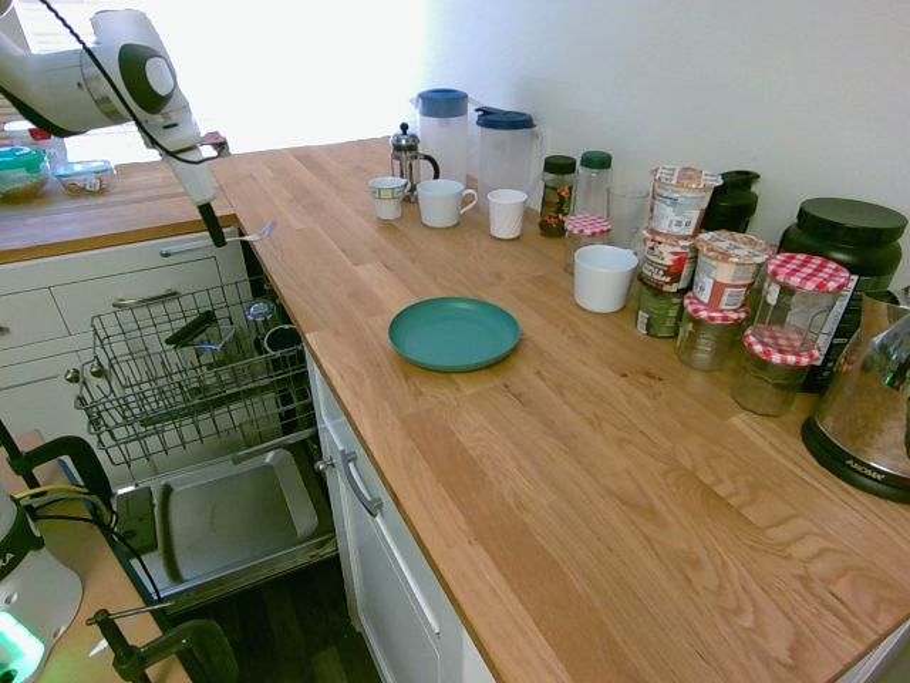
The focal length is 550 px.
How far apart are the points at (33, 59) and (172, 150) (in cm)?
17.7
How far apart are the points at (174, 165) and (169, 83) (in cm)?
10.9
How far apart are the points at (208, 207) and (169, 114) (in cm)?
15.0
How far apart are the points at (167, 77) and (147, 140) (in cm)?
10.7
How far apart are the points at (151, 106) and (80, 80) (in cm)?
7.9
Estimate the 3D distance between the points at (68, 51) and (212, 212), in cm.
28.1
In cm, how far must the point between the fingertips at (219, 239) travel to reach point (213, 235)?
1.9
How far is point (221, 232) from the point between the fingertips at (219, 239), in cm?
2.0
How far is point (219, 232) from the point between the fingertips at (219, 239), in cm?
2.0
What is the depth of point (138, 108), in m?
0.716
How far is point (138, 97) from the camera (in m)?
0.704
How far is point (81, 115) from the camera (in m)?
0.709
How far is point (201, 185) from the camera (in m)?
0.813
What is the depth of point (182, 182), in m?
0.800
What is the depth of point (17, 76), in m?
0.648
